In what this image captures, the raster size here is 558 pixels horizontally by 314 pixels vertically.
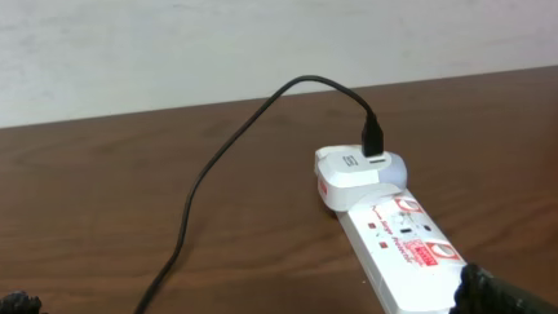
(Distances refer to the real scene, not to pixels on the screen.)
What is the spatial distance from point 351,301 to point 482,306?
22.3 centimetres

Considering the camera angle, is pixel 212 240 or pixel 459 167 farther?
pixel 459 167

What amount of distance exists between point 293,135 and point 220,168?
0.359 feet

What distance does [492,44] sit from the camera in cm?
65.0

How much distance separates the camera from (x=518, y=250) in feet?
1.12

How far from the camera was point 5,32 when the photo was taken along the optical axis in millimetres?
508

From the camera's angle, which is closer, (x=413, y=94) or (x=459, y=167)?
(x=459, y=167)

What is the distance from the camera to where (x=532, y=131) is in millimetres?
508

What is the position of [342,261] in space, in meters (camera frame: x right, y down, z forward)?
(0.049, 0.082, 0.332)

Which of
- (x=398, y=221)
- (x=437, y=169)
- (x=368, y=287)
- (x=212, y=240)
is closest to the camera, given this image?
(x=368, y=287)

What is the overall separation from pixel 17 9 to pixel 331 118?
0.42 metres

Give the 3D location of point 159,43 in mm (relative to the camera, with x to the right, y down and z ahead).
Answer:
(-162, -154, 556)

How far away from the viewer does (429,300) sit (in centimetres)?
27.0

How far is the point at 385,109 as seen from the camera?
1.885 feet

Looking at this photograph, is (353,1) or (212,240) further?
(353,1)

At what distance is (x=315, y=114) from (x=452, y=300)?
33.6 centimetres

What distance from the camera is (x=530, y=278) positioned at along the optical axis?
1.042 ft

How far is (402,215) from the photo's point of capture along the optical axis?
0.34m

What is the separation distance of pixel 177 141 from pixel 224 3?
0.19 m

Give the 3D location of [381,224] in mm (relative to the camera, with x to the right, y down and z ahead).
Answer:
(77, 51, 329)

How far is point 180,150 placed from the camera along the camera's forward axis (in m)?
0.49

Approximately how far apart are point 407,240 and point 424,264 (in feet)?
0.08

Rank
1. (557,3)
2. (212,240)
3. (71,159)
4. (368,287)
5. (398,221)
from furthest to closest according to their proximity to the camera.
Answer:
(557,3) > (71,159) > (212,240) > (398,221) > (368,287)
